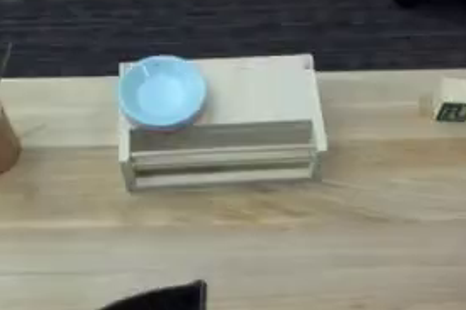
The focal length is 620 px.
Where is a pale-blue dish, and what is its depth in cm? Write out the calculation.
Pixel: (165, 90)
Endpoints: (119, 93), (207, 93)
Size in the image = 207 - 119 = 88 px
Physical size ≈ 7.9 cm
Depth = focal length * physical size / size in the image = 620 * 7.9 / 88 = 55.7 cm
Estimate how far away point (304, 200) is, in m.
0.585
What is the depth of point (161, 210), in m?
0.582
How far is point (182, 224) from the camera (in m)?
0.575
